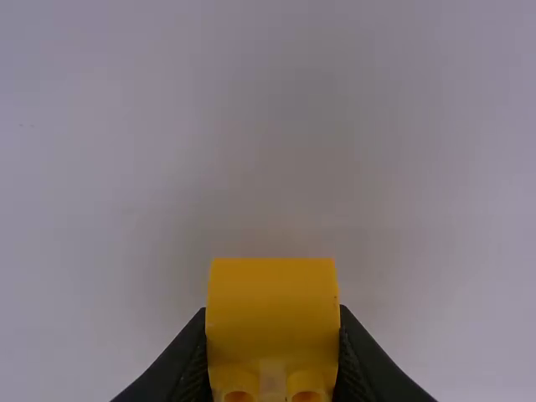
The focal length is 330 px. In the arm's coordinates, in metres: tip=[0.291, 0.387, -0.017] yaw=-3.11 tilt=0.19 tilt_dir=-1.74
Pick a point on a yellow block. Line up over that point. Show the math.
Yellow block: at (271, 305)
Going straight down, the gripper lands at: (271, 325)
Error right in the picture ≈ -0.001 m
Error up in the picture ≈ 0.014 m
Picture right, in the arm's axes = (cos(yaw), sin(yaw)) = (cos(-3.11), sin(-3.11)) = (-1.000, -0.032)
Picture up, in the arm's axes = (-sin(yaw), cos(yaw)) = (0.032, -1.000)
Move = error right × picture right + error up × picture up = -0.001 × (-1.000, -0.032) + 0.014 × (0.032, -1.000) = (0.001, -0.014) m
Target = tip + move = (0.291, 0.387) + (0.001, -0.014) = (0.292, 0.373) m
Length of the move = √(0.001² + (-0.014)²) = 0.014 m
Lined up before moving (within 0.02 m)? 0.014 < 0.02, so yes
